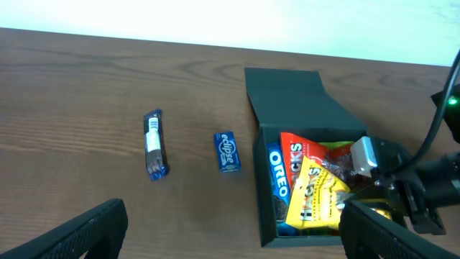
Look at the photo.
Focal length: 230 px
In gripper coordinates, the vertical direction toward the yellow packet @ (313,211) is down.
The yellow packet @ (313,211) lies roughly 294 millimeters from the fingertips.
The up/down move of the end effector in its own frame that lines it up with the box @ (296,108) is 98 millimeters down.
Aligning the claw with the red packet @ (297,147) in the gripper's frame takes 115 millimeters right and 133 millimeters down.
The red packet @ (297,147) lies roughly 331 millimeters from the fingertips.
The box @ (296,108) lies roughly 408 millimeters from the fingertips.
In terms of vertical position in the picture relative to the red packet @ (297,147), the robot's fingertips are further down.
